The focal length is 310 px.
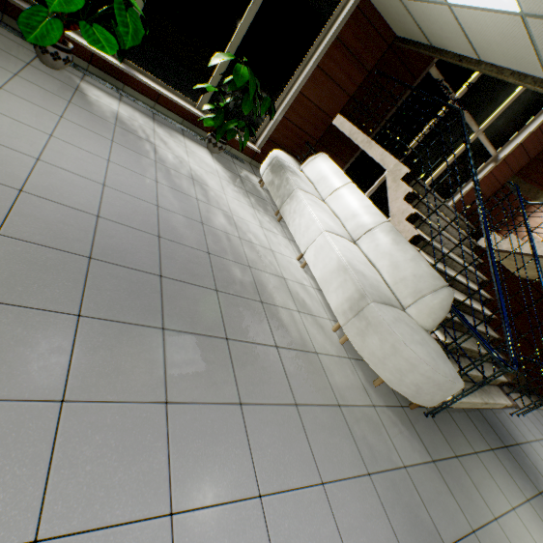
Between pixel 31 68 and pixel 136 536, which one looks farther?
pixel 31 68

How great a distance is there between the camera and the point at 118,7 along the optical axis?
11.0 feet

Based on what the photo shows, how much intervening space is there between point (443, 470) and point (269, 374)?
77.0 inches

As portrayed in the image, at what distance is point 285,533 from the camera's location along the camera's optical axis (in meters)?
1.66

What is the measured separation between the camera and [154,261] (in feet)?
8.14

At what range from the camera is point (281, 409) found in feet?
7.29

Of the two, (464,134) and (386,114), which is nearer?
(464,134)

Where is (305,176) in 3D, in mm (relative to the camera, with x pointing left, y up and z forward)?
(-621, 1737, 5538)

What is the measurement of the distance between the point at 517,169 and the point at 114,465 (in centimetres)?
1119

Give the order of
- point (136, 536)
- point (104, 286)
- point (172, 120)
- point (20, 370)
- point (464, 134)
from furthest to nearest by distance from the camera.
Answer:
1. point (172, 120)
2. point (464, 134)
3. point (104, 286)
4. point (20, 370)
5. point (136, 536)

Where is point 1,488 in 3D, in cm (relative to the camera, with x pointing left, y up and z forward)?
(98, -79, 116)

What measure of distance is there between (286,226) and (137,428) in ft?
12.4

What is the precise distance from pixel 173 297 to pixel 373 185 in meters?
6.85

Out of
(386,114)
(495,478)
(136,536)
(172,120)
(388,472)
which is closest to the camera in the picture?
(136,536)

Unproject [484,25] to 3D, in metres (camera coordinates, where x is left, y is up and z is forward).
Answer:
(-2.33, 2.70, 3.28)

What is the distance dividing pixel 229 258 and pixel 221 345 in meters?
1.14

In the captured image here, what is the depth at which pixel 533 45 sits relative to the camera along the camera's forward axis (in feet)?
9.92

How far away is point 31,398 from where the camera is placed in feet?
4.55

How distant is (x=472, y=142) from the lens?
25.4ft

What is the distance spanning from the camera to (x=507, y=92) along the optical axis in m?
6.99

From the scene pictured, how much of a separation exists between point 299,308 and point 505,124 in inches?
321

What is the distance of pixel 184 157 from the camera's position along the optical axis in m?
4.38

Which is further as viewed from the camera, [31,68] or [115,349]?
[31,68]
